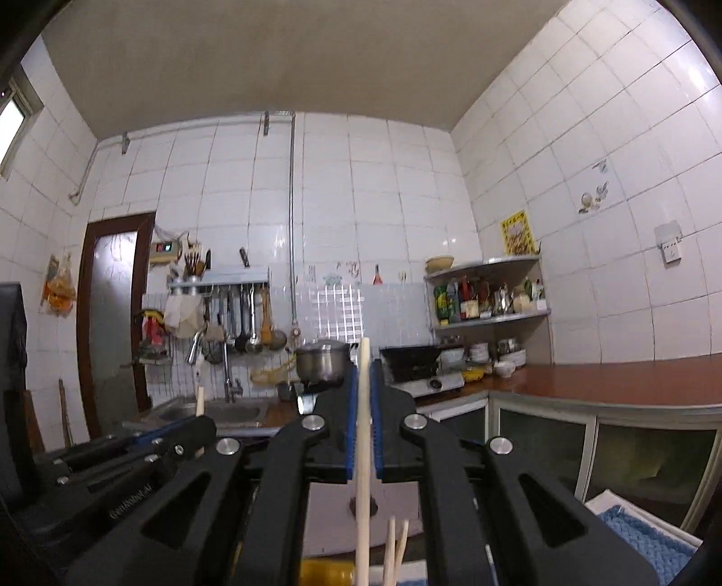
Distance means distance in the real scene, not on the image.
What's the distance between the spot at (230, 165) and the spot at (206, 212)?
I get 37.7 centimeters.
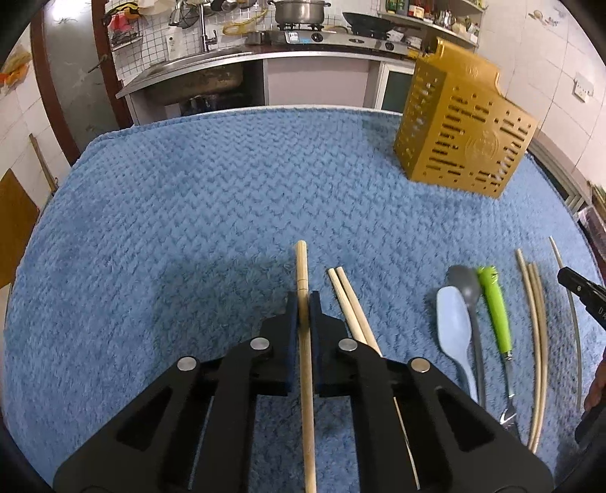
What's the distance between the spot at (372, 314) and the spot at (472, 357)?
I get 9.3 centimeters.
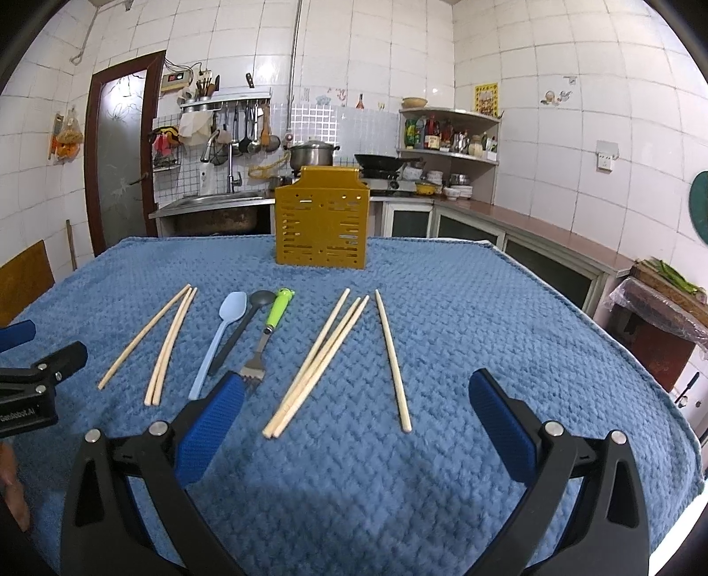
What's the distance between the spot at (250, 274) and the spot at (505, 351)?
I get 37.4 centimeters.
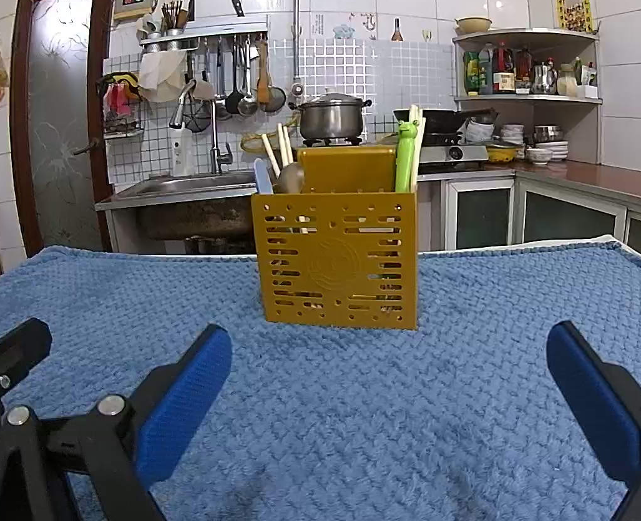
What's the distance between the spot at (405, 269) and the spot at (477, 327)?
I get 9.1 centimeters.
